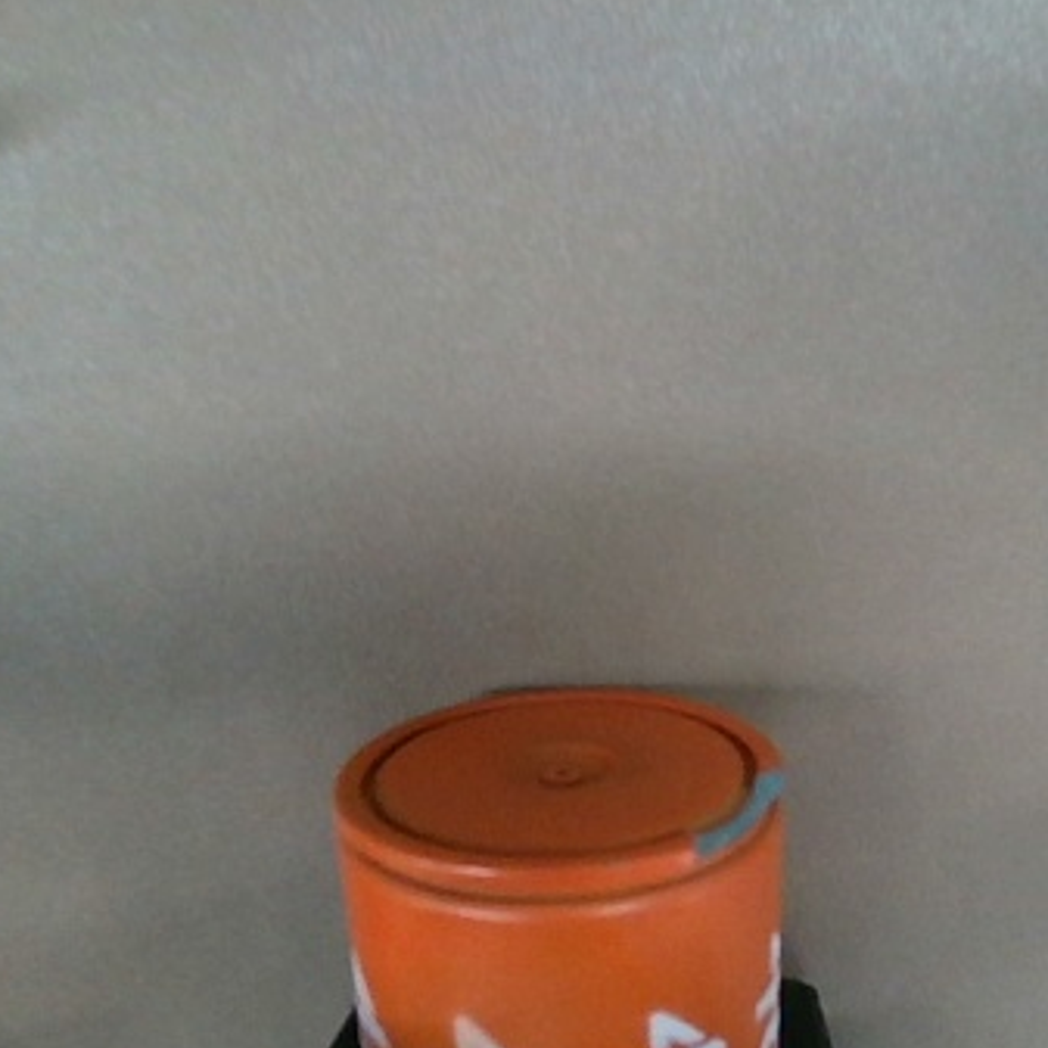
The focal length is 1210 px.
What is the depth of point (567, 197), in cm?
12.7
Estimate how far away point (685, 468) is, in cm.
13.6
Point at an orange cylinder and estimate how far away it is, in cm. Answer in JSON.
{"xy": [555, 850], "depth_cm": 10.8}
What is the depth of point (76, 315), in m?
0.129
